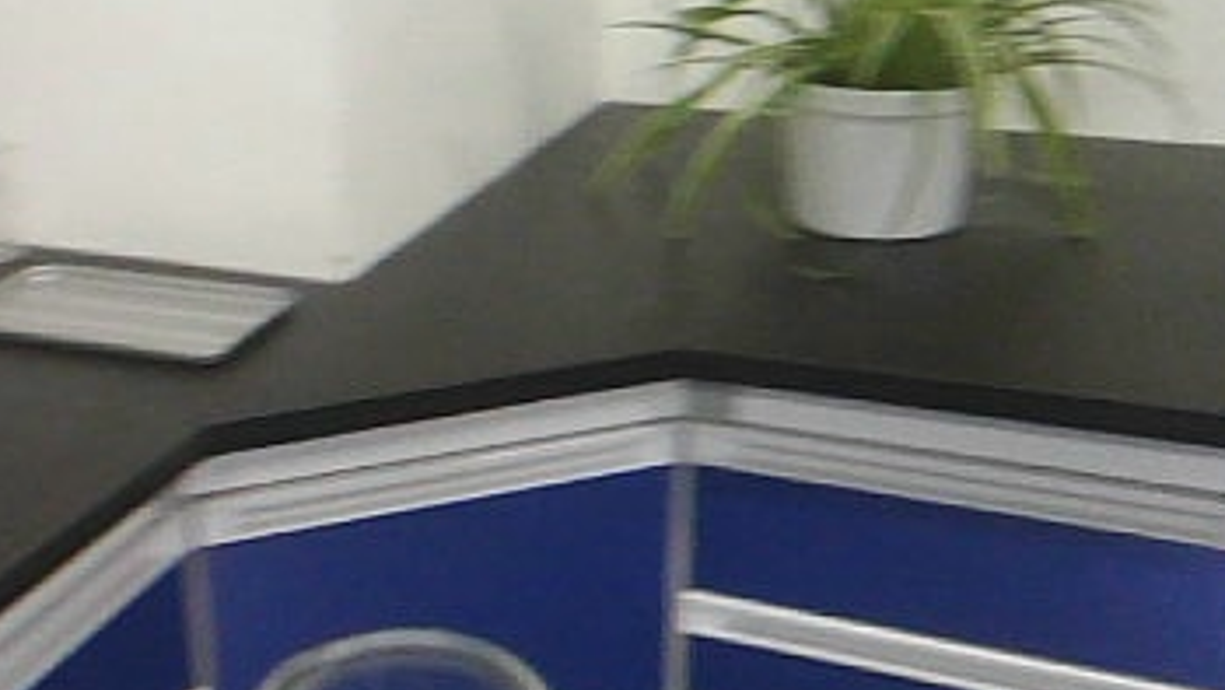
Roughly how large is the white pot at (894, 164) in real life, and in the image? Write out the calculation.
Actual span ≈ 14.9 cm
Endpoints: (782, 164), (971, 164)
Apparent span = 971 − 782 = 189 px
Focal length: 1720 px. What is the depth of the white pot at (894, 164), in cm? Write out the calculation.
Depth = focal length × actual span / apparent span = 1720 × 14.9 / 189 = 135.6 cm
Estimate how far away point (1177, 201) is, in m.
1.52
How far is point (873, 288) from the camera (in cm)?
131.9
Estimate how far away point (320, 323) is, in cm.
126.7
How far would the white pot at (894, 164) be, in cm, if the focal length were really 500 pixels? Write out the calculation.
Depth = focal length × actual span / apparent span = 500 × 14.9 / 189 = 39.4 cm
